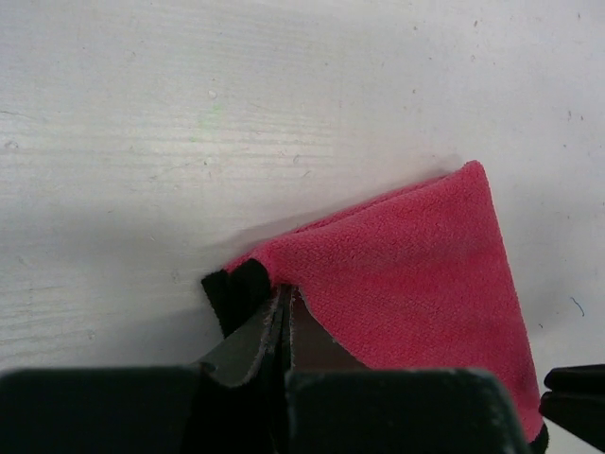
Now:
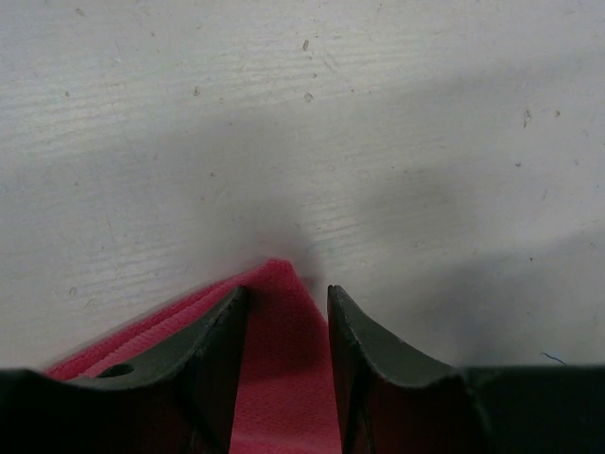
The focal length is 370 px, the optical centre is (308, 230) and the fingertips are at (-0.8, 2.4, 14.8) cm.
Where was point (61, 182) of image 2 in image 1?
[316, 57]
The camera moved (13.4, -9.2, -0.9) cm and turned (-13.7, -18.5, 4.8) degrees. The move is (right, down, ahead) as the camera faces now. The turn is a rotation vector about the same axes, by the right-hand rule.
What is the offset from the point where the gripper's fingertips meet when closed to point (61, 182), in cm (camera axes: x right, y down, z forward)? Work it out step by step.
Same point in image 1: (316, 57)
Lens distortion: small
With the camera's turn undone = (316, 57) rotated by (13.7, 18.5, -4.8) degrees = (431, -89)
Disparity in x = 431 - 61 = 370 px
Pixels from centre = 431 - 308 = 123 px
Depth = (focal length · move right - pixels from centre · move ahead) / disparity = (370 · 13.4 - 123 · (-0.9)) / 370 = (4958 - (-110.7)) / 370 = 5068.7 / 370 = 13.7 cm
Right of the camera ≈ -9.3 cm
Down from the camera ≈ -1.8 cm
Offset = (right, down, depth) - fingertips = (-9.3, -1.8, 13.7) - (-0.8, 2.4, 14.8) = (-8.5, -4.2, -1.1) cm
If I closed now, would that point be between the fingertips? no
